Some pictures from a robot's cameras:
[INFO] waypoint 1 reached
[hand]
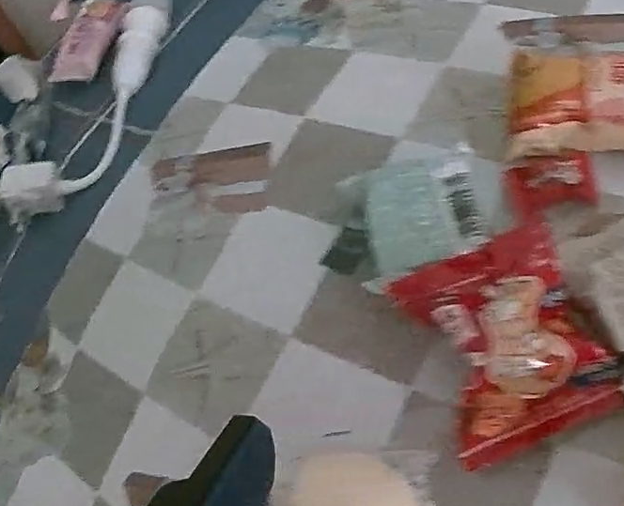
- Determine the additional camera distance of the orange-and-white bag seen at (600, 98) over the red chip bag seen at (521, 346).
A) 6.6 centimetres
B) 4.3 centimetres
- B
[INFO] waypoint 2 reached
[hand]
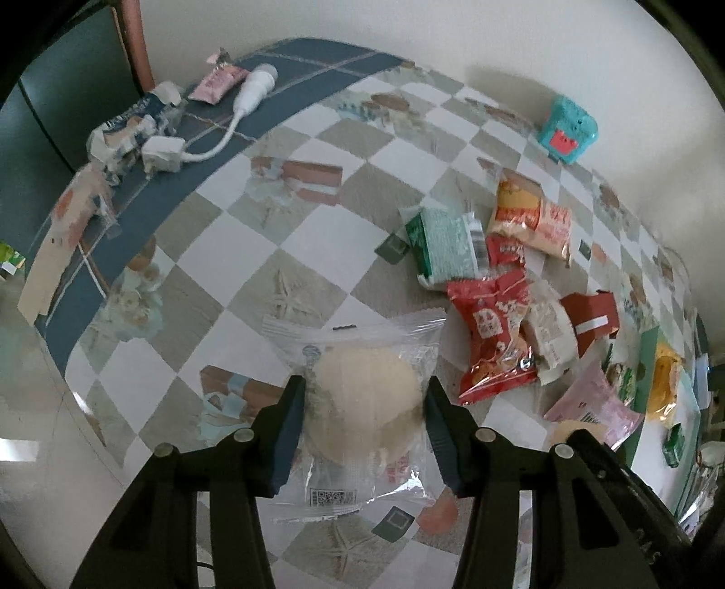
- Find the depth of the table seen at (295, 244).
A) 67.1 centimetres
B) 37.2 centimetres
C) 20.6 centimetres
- C
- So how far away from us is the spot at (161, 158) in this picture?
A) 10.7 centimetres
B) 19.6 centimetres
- B
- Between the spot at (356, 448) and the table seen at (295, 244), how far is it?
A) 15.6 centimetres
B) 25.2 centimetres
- A
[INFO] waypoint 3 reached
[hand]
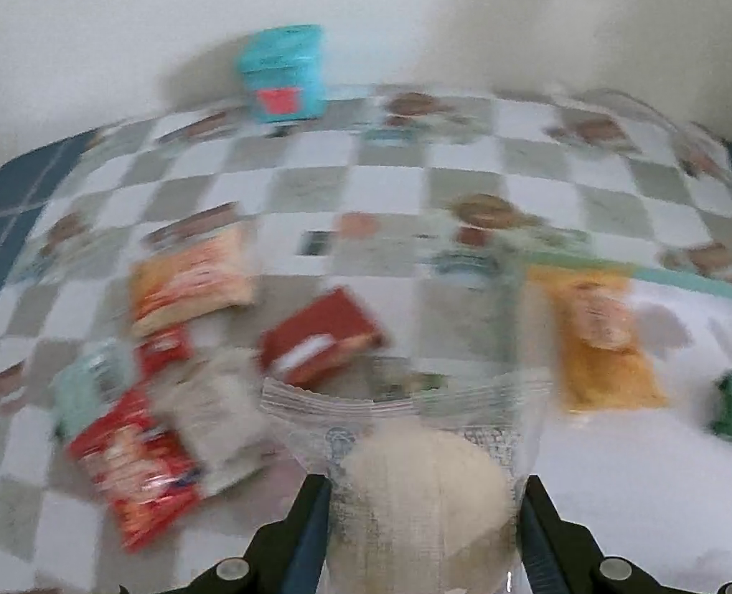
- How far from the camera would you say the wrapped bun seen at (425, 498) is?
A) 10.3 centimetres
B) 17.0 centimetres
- A
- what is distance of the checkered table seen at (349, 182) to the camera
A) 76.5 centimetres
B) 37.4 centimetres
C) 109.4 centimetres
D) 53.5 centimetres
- B
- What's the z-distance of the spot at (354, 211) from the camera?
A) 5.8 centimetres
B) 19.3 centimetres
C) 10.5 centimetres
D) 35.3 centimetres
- D
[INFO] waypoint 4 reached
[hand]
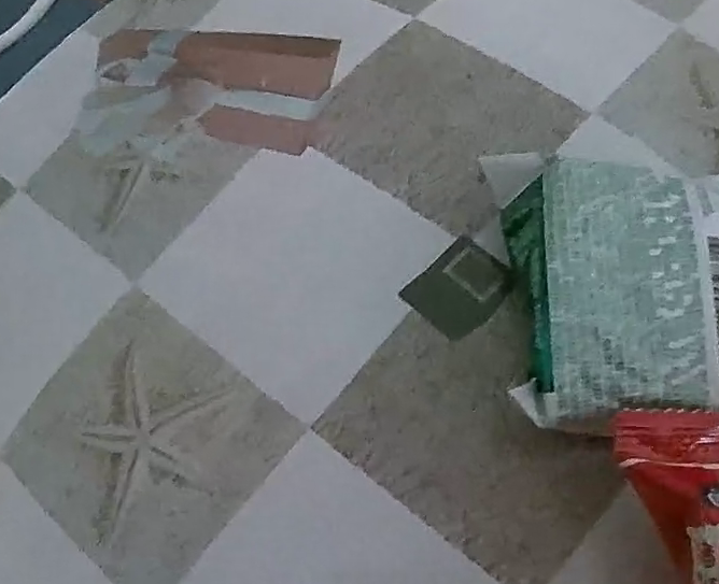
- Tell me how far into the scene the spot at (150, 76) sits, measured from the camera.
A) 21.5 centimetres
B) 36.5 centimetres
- A
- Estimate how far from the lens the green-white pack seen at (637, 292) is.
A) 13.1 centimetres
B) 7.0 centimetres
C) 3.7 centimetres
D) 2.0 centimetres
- A
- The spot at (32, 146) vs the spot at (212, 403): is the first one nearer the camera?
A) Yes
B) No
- B
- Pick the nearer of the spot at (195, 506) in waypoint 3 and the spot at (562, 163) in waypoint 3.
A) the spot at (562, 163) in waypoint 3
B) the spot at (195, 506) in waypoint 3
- B
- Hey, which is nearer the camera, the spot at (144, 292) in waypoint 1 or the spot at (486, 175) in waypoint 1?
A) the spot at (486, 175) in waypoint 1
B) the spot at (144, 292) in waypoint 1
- A
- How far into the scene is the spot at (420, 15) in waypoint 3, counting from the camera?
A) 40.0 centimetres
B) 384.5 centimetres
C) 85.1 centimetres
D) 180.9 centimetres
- A
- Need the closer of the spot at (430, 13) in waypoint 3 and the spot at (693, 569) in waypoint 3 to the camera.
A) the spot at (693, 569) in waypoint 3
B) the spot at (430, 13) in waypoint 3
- A
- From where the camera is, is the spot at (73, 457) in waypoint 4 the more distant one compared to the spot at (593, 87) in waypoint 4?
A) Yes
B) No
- B
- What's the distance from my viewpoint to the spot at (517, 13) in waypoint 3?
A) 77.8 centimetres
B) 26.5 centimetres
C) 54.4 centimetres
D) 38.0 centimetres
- D
